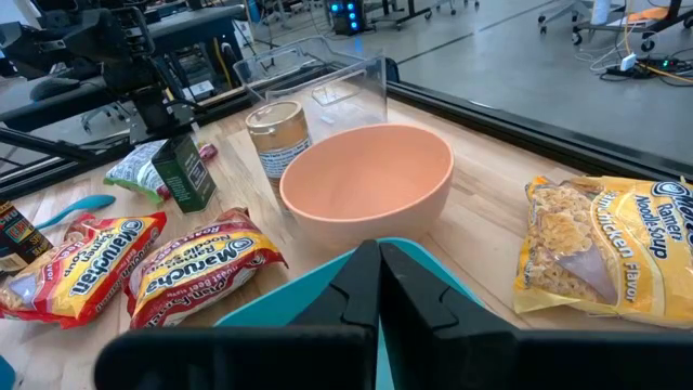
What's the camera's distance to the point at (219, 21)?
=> The camera is separated from the point at (219, 21) by 112.0 centimeters.
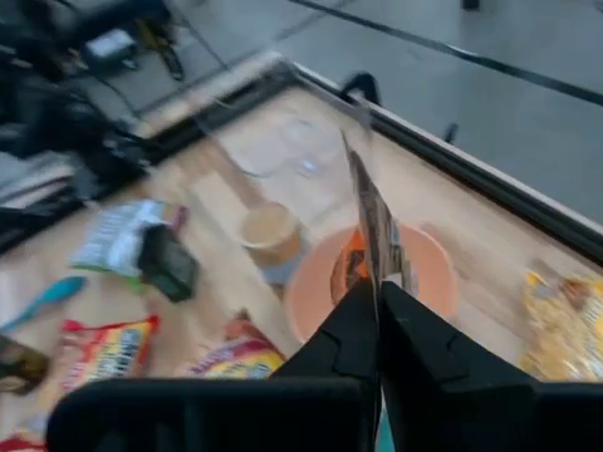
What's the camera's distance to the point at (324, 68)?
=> The camera is separated from the point at (324, 68) by 267.1 centimeters.
